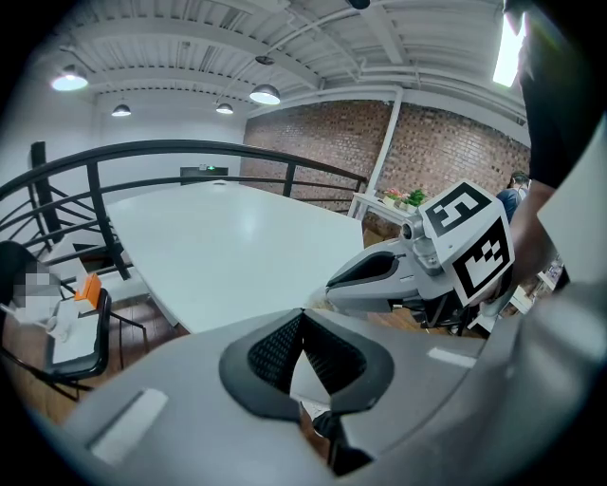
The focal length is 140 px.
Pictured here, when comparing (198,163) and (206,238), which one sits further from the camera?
(198,163)

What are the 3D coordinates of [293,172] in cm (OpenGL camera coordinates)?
(-8.9, 61.0, -119.7)

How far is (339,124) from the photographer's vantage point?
2.27m

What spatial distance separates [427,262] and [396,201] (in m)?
1.82

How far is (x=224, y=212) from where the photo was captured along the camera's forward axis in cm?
38.2

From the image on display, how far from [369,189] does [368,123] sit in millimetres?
1191

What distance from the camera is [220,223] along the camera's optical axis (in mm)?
324

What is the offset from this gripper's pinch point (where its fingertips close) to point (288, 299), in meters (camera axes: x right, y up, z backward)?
(-0.028, -0.027, -0.080)

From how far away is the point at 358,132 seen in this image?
2.06 meters

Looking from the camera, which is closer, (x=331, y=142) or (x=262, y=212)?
(x=262, y=212)

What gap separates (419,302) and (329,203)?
2.82 meters

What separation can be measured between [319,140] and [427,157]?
6.785 feet

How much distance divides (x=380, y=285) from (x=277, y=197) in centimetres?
58.4

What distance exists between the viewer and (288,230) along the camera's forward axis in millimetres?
373

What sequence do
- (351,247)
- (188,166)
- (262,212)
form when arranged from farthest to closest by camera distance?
(188,166) > (262,212) > (351,247)

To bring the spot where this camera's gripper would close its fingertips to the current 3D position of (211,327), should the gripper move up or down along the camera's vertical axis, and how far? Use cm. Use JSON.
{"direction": "down", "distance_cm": 4.2}

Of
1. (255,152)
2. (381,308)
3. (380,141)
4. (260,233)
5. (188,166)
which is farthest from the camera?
(188,166)

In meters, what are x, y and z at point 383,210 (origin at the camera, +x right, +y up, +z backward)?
(0.849, 0.328, -1.394)

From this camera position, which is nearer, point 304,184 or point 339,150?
point 304,184

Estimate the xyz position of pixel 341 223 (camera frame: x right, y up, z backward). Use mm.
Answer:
(138, 63, -506)

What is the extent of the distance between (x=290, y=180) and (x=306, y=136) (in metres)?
2.46

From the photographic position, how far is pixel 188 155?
11.875 ft

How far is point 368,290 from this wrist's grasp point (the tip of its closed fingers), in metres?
0.06

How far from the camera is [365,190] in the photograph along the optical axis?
7.360 ft

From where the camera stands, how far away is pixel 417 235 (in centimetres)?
12.2

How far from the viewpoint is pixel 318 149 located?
2.73m

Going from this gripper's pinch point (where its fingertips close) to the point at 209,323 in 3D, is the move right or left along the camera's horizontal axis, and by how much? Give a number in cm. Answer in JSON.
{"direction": "left", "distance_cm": 11.4}
